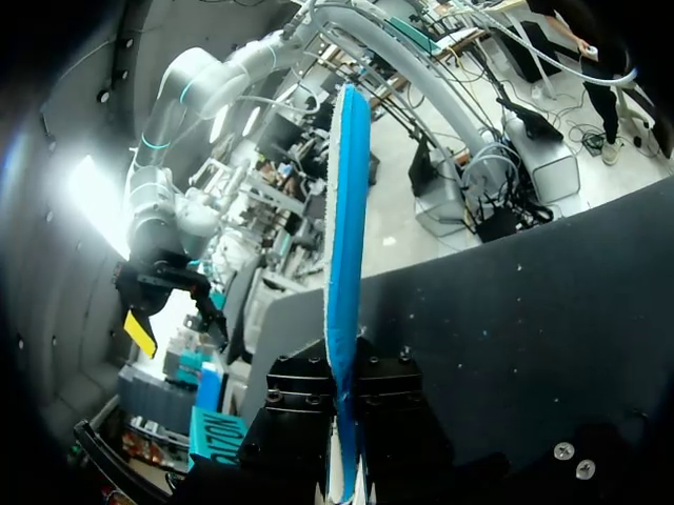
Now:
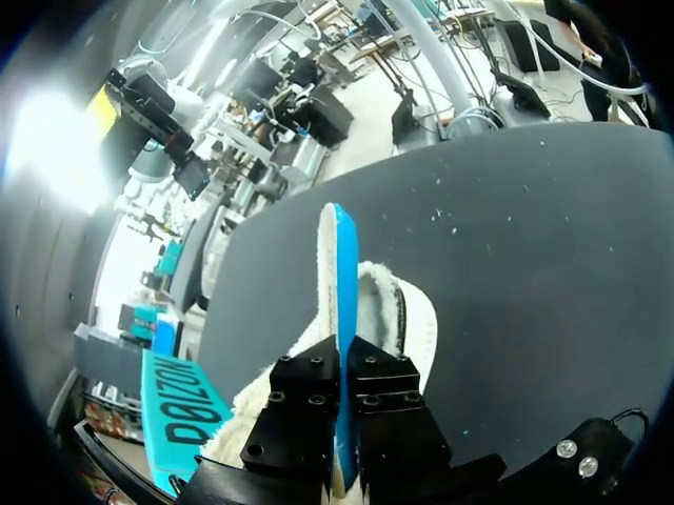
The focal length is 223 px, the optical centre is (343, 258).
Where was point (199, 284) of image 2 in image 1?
[242, 340]
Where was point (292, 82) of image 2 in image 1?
[316, 127]
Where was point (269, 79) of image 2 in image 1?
[291, 132]
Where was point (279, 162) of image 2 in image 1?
[312, 215]
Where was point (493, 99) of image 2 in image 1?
[506, 128]
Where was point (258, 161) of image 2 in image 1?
[292, 214]
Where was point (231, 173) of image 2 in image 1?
[269, 220]
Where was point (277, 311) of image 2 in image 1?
hidden
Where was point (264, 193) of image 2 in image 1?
[302, 244]
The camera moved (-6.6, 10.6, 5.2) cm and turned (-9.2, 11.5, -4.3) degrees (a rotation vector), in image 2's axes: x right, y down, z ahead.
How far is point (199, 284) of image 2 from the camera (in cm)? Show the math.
Same point in image 1: (242, 340)
Lens distortion: too large to triangulate
Depth by eye ≈ 97.1 cm
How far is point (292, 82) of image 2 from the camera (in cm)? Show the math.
Same point in image 1: (316, 127)
Lens distortion: too large to triangulate
Depth by eye ≈ 297.3 cm
